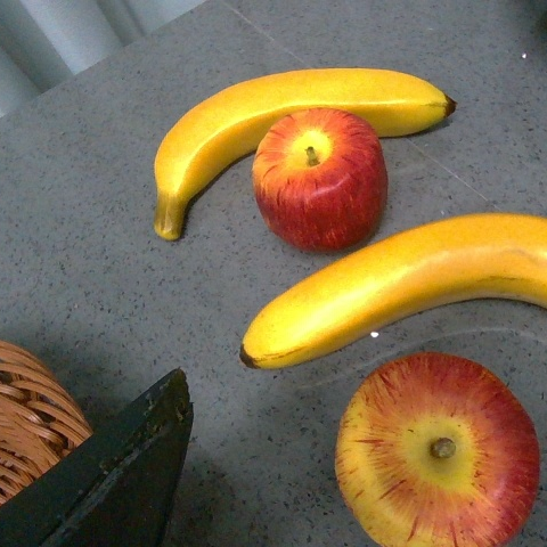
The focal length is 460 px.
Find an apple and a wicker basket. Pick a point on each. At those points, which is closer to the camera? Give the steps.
Apple: pixel (437, 462), depth ≈ 13.7 cm
Wicker basket: pixel (24, 422), depth ≈ 16.3 cm
Compare the depths: 13.7 < 16.3
Closer to the camera: apple
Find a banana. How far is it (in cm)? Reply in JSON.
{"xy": [540, 261], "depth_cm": 19.8}
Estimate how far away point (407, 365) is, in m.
0.15
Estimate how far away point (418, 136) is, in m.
0.29
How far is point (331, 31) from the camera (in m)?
0.36
